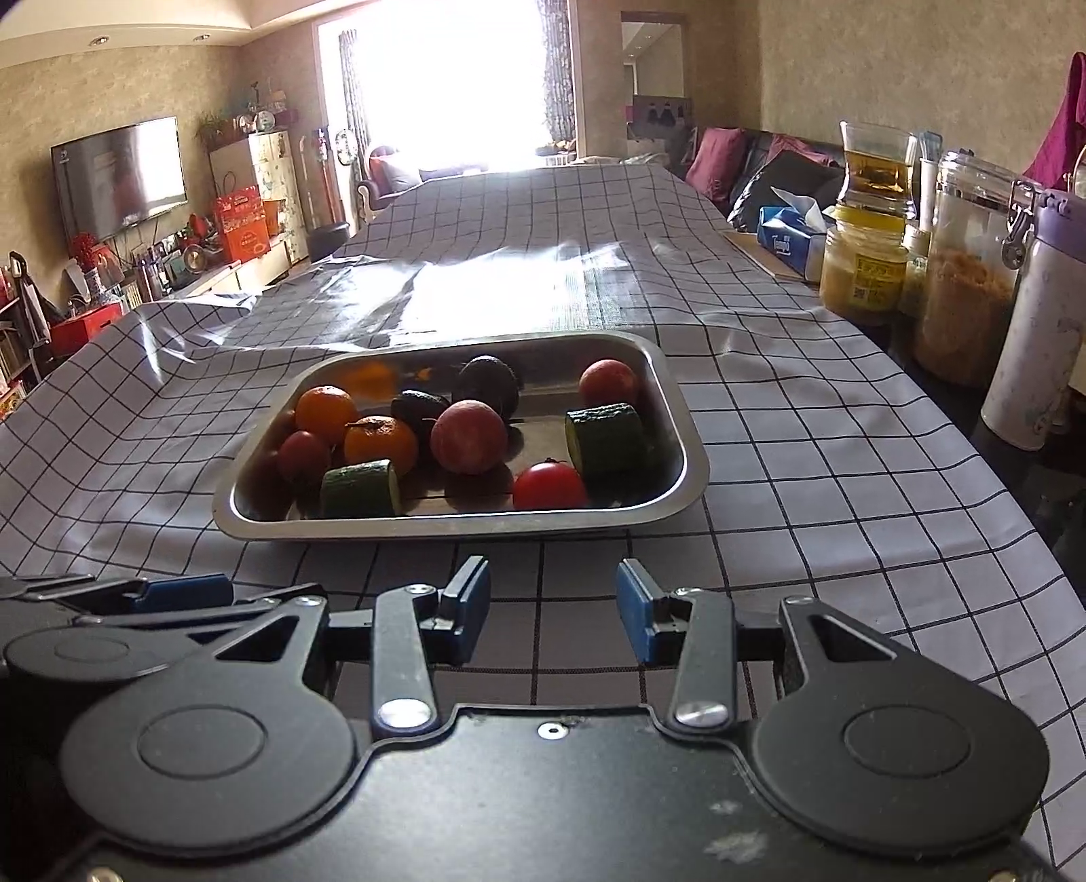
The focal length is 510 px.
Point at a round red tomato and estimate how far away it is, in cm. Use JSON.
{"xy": [552, 485], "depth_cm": 22.6}
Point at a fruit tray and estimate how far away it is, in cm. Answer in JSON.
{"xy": [254, 503], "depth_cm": 23.8}
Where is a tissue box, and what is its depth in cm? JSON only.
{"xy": [782, 231], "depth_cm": 53.5}
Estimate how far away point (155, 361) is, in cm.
40.8
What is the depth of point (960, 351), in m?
0.310
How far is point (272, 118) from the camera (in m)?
3.113
